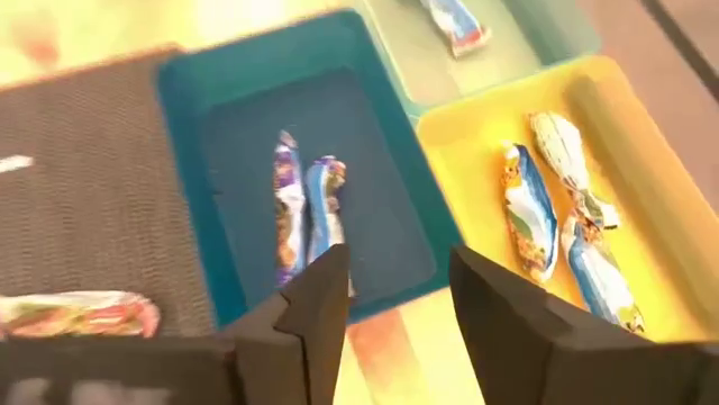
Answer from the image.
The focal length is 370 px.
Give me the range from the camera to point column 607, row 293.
Around 0.297 m.
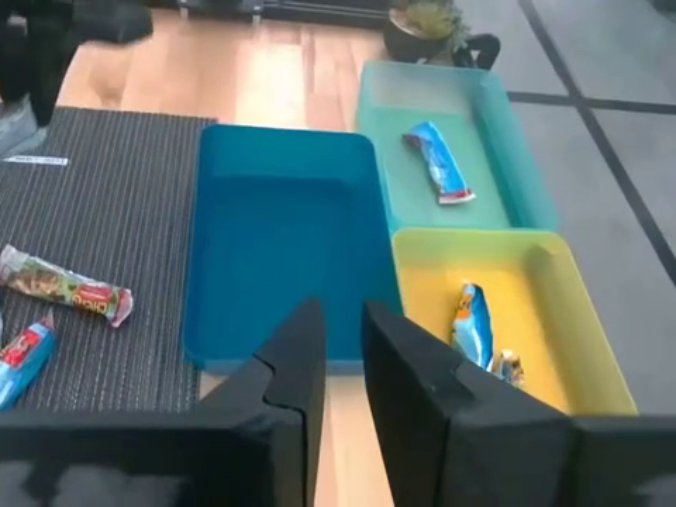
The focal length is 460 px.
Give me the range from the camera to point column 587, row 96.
Around 2.266 m.
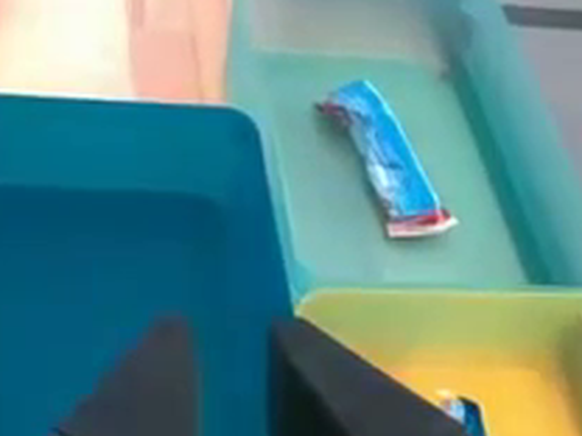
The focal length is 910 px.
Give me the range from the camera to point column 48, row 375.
Around 0.461 m.
